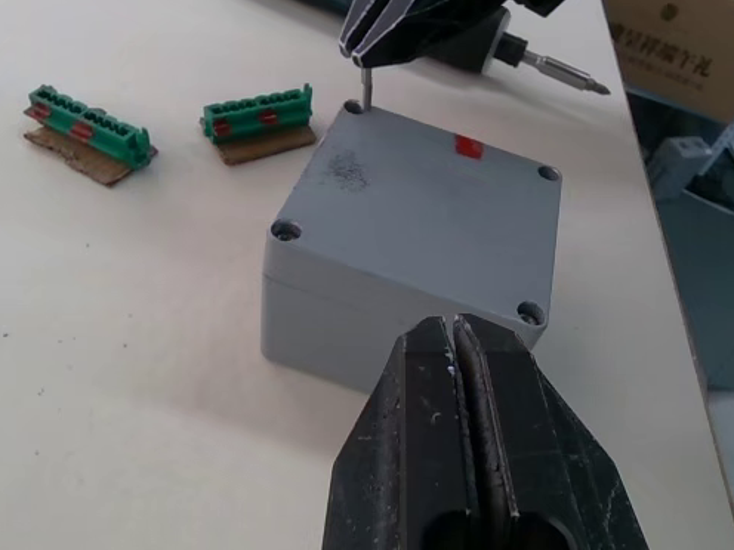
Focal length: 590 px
Distance of the lid at pixel <418, 194> from the lens in metres? Tell me briefly. The lid at pixel <418, 194> sits about 0.175 m away.
How far does point <321, 360> lie from the point of view of this shot in metres? Tell me briefly. About 0.184 m from the camera.
Please tell me the depth of point <389, 181> as seen from the camera. [metres] Tell me briefly. 0.175 m, roughly.
Between point <389, 181> and the lid at pixel <418, 194>, what's the distance in metres? Tell me briefly. Best guess: 0.009 m.
Say whether point <468, 195> is located less than 0.1 m from the camera that shot this. Reply YES or NO. NO.
Compared with point <206, 191>, is point <687, 485> closer to the camera? Reply YES or NO. YES.
Give the depth of point <185, 516> relative to the camera. [metres] Tell me briefly. Roughly 0.159 m from the viewpoint.
Depth of point <104, 323> from the viewer in metres? Tell me briefly. 0.190 m or so.
